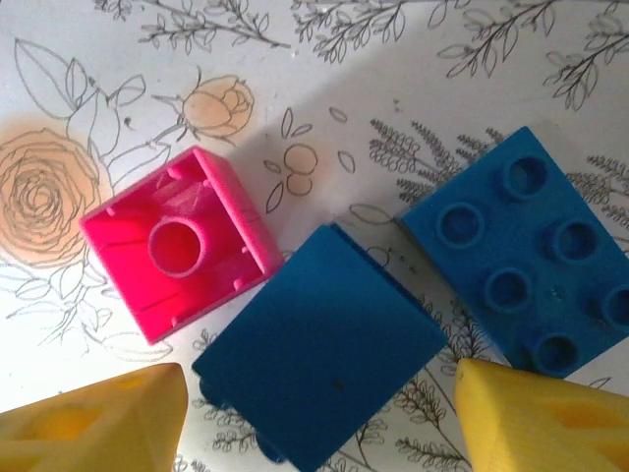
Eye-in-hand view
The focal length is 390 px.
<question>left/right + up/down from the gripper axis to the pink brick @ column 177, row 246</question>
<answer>left by 1.3 in, then up by 1.3 in</answer>
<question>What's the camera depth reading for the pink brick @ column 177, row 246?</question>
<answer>3.4 in</answer>
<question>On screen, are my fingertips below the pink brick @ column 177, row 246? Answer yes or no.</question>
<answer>yes</answer>
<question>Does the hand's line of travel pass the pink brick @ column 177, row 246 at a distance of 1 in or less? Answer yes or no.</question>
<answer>no</answer>
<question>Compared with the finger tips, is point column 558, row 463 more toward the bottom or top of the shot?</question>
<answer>bottom</answer>
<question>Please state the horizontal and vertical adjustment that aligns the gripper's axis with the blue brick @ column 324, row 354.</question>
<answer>right by 0.0 in, then up by 0.8 in</answer>
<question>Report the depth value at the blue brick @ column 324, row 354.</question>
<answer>2.8 in</answer>
